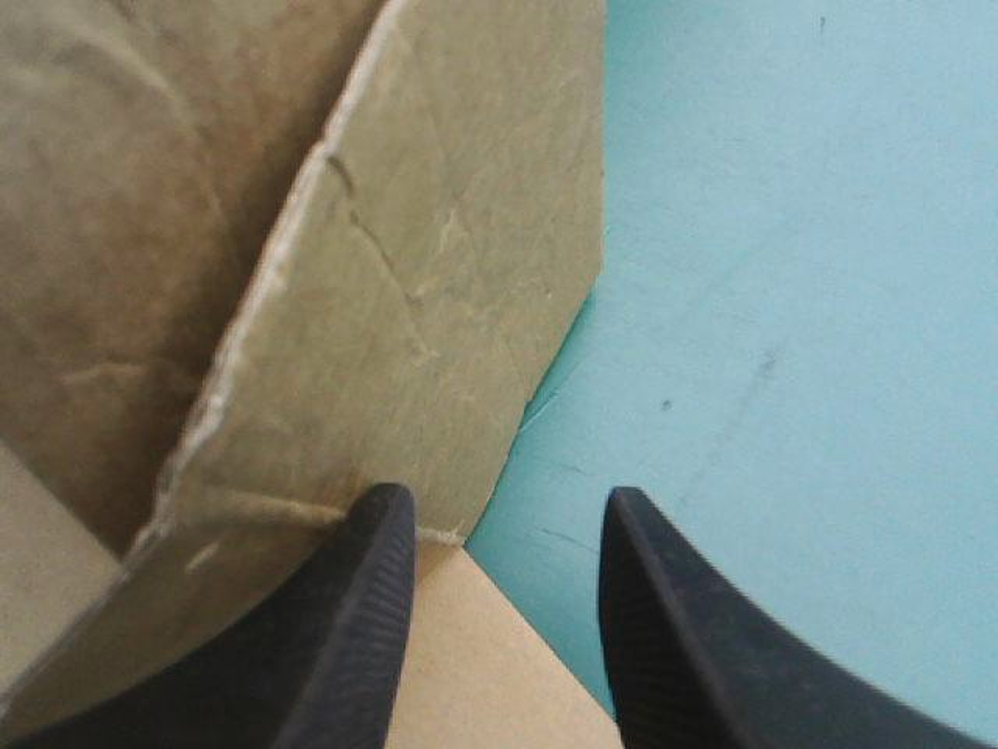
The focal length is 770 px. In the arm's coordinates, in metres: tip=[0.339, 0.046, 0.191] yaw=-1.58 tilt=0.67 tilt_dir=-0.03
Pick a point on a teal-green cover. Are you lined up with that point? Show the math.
Teal-green cover: pixel (780, 234)
Spot straight below the gripper: (491, 560)
Offset right in the image ≈ 0.098 m
Offset up in the image ≈ 0.112 m
Image right, in the arm's axes = (cos(yaw), sin(yaw)) = (cos(-1.58), sin(-1.58)) = (-0.009, -1.000)
Image up, in the arm's axes = (-sin(yaw), cos(yaw)) = (1.000, -0.009)
Move = offset right × image right + offset up × image up = 0.098 × (-0.009, -1.000) + 0.112 × (1.000, -0.009) = (0.111, -0.099) m
New position = tip + move = (0.339, 0.046) + (0.111, -0.099) = (0.450, -0.053) m
Length of the move = √(0.111² + (-0.099)²) = 0.149 m
Lined up (within 0.02 m)? 0.149 ≥ 0.02, so no
